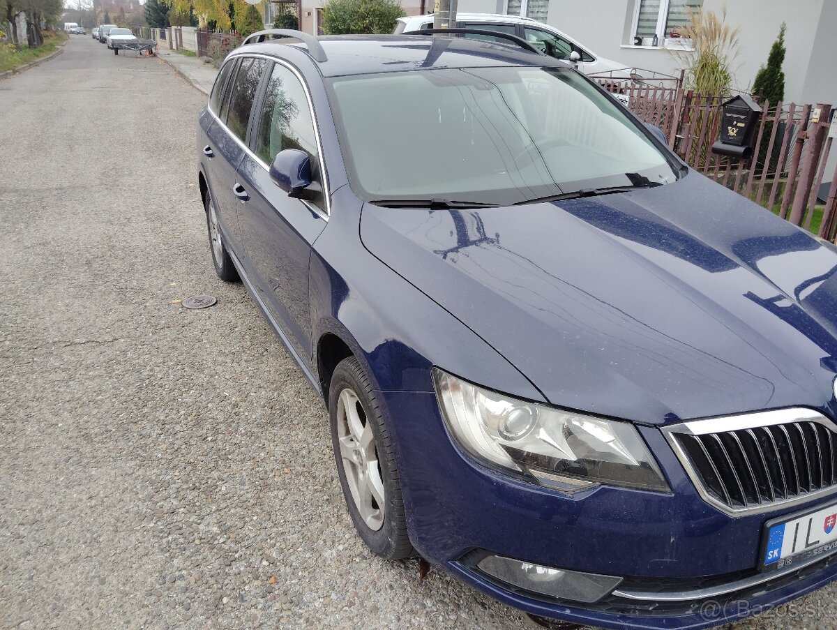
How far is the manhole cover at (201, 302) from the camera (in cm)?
498.0
